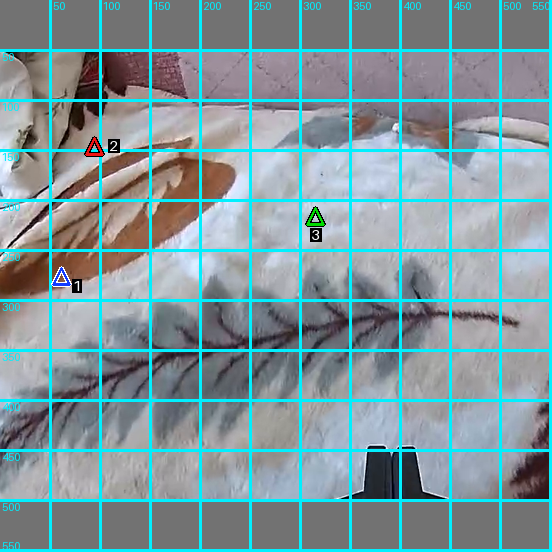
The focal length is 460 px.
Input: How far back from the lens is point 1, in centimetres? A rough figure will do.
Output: ~22 centimetres
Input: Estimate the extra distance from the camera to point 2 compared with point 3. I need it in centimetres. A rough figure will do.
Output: ~6 centimetres
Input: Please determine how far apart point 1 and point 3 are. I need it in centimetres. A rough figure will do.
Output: ~13 centimetres
